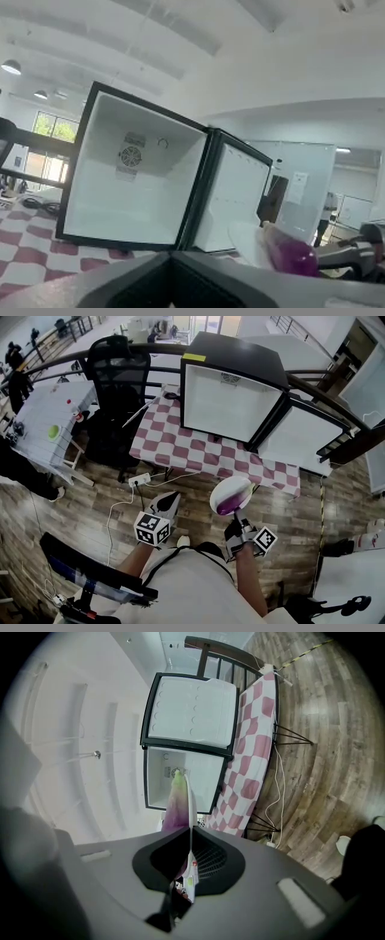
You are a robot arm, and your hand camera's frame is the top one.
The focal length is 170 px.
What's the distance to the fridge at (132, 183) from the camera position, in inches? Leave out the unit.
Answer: 27.5
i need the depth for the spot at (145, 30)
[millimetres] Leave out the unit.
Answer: 3097
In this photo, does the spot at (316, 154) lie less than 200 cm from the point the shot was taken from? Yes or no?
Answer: no
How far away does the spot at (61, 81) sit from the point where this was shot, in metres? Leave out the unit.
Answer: 3.820
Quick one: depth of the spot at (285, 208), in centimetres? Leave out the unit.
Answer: 361.1
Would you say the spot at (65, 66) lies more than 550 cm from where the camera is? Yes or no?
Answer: no
